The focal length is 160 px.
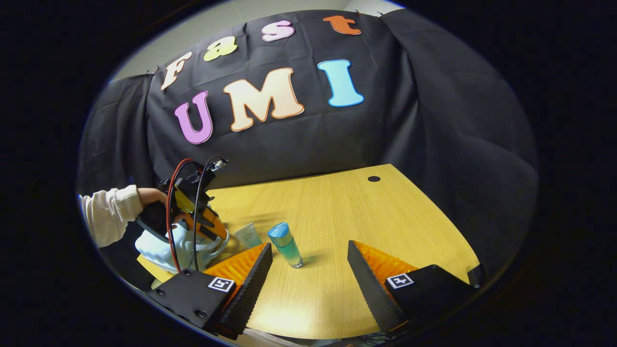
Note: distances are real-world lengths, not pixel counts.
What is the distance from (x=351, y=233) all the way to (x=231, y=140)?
0.712 m

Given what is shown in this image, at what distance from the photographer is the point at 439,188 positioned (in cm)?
60.7

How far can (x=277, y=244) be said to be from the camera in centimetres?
24.6

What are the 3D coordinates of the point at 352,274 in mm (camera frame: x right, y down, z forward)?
(94, 236, 266)

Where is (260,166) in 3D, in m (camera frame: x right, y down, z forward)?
(-0.250, -0.073, 0.772)

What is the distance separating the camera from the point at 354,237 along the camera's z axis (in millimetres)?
374

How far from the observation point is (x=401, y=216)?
39.4 cm

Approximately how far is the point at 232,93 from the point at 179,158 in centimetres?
59.9

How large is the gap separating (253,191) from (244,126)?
37.0 centimetres

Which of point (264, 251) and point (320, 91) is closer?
point (264, 251)

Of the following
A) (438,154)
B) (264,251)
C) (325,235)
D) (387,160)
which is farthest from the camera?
(387,160)

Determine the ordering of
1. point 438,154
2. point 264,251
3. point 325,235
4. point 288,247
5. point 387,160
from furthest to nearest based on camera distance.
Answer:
1. point 387,160
2. point 438,154
3. point 325,235
4. point 288,247
5. point 264,251

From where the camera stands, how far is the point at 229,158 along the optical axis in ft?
2.461

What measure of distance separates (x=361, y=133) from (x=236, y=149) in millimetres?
623

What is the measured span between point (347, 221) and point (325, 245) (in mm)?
116

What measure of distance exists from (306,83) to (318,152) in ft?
1.271

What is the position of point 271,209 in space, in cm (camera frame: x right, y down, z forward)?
(-14.6, 13.5, 57.5)

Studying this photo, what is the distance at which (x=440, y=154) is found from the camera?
0.540m

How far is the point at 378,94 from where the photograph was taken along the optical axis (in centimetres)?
57.7

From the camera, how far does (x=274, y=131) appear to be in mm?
686

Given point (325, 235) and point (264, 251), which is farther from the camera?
point (325, 235)

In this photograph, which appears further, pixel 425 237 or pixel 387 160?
pixel 387 160

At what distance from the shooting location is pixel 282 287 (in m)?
0.257
